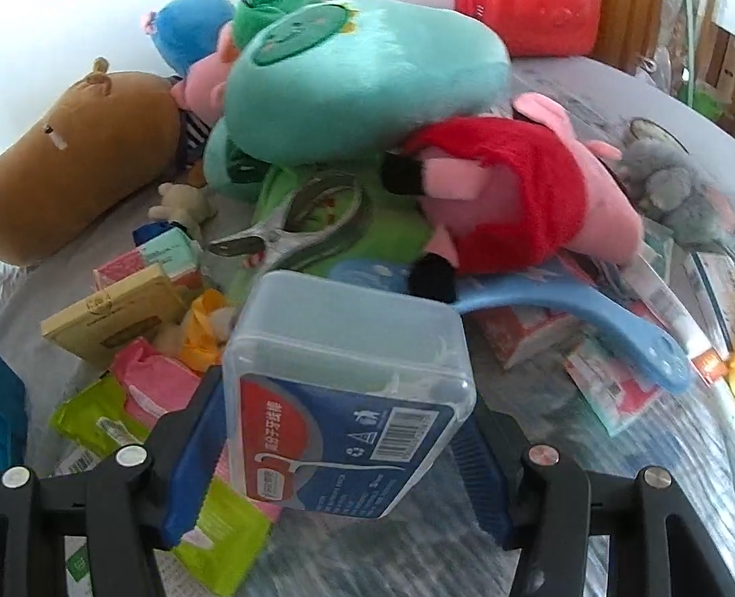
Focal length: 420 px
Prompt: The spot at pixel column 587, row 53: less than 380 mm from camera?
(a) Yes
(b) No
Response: (b)

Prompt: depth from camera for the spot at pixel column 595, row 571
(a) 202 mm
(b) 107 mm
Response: (a)

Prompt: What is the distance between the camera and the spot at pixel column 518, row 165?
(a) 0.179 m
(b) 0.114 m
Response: (a)

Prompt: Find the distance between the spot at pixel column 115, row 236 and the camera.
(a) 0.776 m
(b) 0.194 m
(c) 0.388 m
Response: (c)

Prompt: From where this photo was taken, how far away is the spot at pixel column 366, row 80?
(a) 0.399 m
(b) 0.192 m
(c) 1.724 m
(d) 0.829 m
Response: (b)

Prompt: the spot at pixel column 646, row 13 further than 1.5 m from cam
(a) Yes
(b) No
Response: (b)

